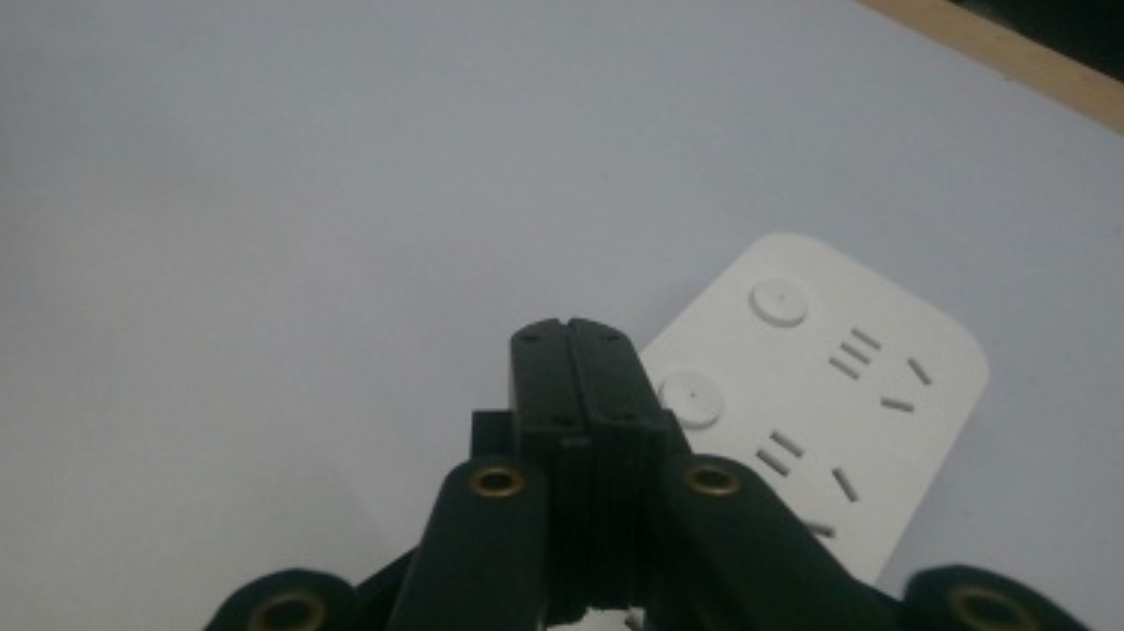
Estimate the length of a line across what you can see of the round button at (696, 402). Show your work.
Physical span: about 1.3 cm
Edges: (674, 376), (713, 422)
Span in pixels = sqrt((713 - 674)^2 + (422 - 376)^2) = 60 px
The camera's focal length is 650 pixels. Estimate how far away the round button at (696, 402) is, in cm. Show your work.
Distance = focal length * physical span / span in pixels = 650 * 1.3 / 60 = 14.1 cm
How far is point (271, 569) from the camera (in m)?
0.153
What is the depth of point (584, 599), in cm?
7.7
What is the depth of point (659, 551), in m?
0.071
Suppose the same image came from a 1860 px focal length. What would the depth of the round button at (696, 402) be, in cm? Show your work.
Distance = focal length * physical span / span in pixels = 1860 * 1.3 / 60 = 40.3 cm
